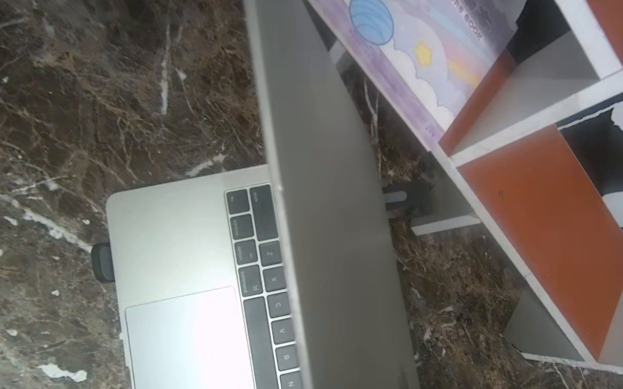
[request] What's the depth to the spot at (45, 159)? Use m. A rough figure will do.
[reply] Looks like 0.29 m.
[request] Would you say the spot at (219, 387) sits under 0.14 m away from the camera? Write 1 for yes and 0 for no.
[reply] 0
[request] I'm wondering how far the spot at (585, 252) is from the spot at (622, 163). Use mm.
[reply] Around 238 mm, point to point.
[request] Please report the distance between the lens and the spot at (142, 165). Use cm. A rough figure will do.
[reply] Roughly 31 cm from the viewpoint.
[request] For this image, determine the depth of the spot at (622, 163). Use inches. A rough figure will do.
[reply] Approximately 18 in.
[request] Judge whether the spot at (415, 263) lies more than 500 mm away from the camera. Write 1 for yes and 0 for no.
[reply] 0
